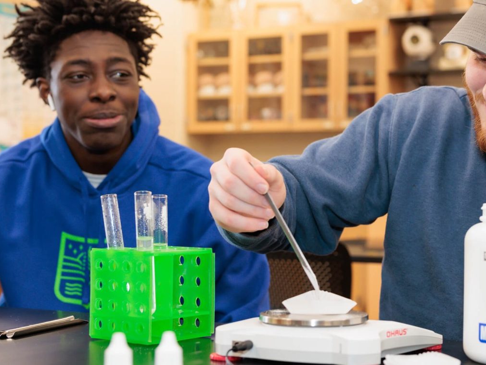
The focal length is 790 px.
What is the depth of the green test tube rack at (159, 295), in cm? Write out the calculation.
Opposite edges: (89, 295), (215, 295)
Real size: about 15.5 cm
Apparent size = 215 - 89 = 126 px
Depth = focal length * real size / apparent size = 790 * 15.5 / 126 = 97.2 cm
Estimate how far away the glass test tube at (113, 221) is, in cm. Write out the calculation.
Opposite edges: (108, 193), (115, 248)
Real size: about 7.3 cm
Apparent size = sqrt((115 - 108)^2 + (248 - 193)^2) = 55 px
Depth = focal length * real size / apparent size = 790 * 7.3 / 55 = 104.9 cm
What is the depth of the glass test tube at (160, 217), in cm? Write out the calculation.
Opposite edges: (159, 194), (161, 248)
Real size: about 7.2 cm
Apparent size = sqrt((161 - 159)^2 + (248 - 194)^2) = 54 px
Depth = focal length * real size / apparent size = 790 * 7.2 / 54 = 105.3 cm
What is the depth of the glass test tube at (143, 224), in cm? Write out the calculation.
Opposite edges: (143, 190), (145, 250)
Real size: about 7.7 cm
Apparent size = sqrt((145 - 143)^2 + (250 - 190)^2) = 60 px
Depth = focal length * real size / apparent size = 790 * 7.7 / 60 = 101.4 cm
